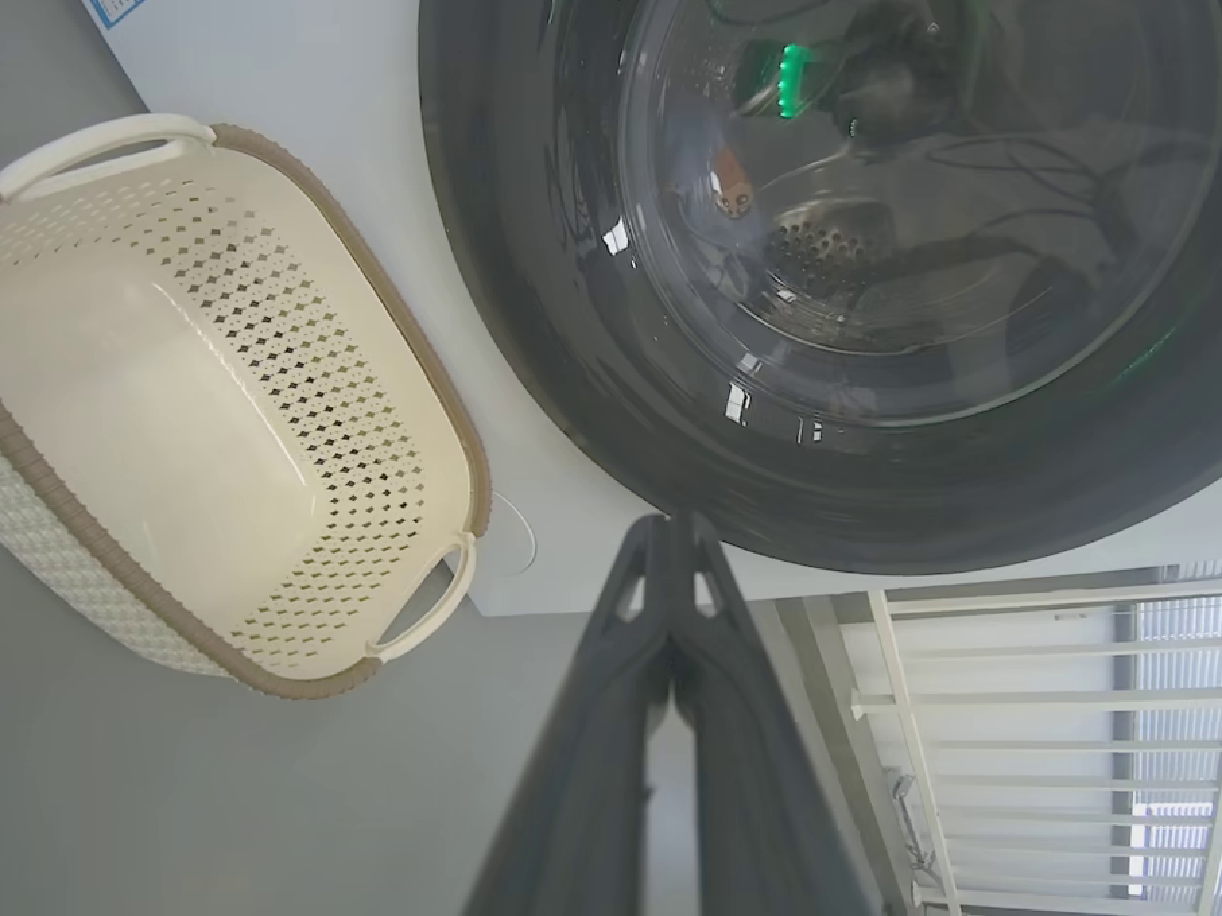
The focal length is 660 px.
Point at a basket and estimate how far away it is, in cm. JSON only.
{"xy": [169, 392], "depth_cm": 42.4}
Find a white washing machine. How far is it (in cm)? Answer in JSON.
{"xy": [984, 264], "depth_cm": 35.8}
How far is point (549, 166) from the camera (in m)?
0.35
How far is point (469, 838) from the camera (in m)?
0.58
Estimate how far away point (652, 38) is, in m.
0.34
